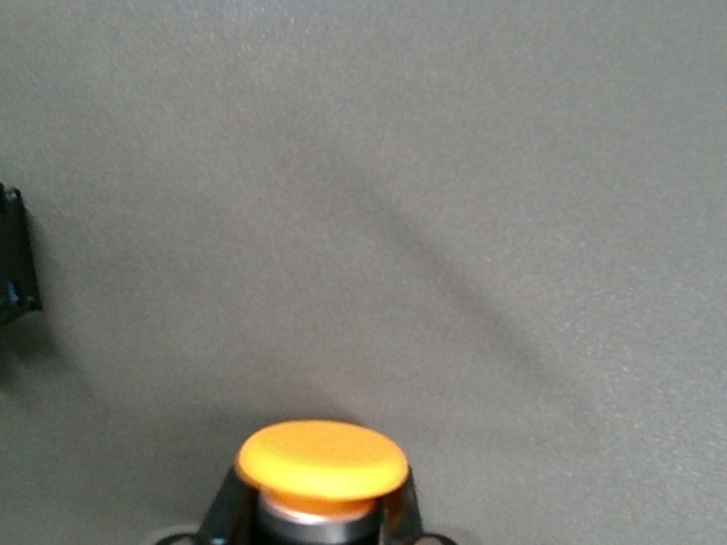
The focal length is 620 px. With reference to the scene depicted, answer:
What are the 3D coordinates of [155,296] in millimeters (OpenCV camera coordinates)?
(-55, 6, 161)

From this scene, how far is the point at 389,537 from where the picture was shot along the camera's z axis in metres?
0.124

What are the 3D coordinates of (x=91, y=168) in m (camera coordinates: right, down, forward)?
(-0.071, -0.027, 0.159)

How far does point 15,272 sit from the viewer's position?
14.7 centimetres

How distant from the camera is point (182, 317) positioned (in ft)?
0.528

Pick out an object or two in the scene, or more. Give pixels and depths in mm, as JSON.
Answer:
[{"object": "yellow button", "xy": [320, 462], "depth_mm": 134}]

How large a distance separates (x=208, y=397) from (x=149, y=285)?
1.31 inches

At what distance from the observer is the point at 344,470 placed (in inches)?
5.23

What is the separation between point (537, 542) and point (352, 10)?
152mm

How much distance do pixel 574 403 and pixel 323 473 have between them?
3.02 inches

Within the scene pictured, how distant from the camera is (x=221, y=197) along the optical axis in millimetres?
162

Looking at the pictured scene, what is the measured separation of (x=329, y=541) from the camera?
129 mm

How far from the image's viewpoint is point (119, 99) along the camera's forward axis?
0.525 feet

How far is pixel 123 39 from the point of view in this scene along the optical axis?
0.160 m

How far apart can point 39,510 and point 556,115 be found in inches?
6.83
